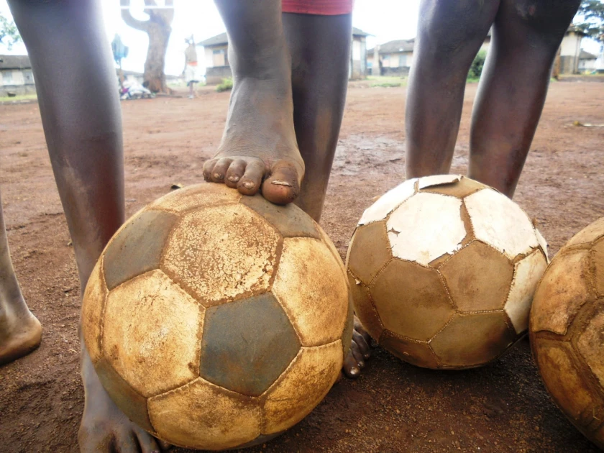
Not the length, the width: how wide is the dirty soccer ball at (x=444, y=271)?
About 21.2 centimeters

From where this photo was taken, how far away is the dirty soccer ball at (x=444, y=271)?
About 68.1 centimeters

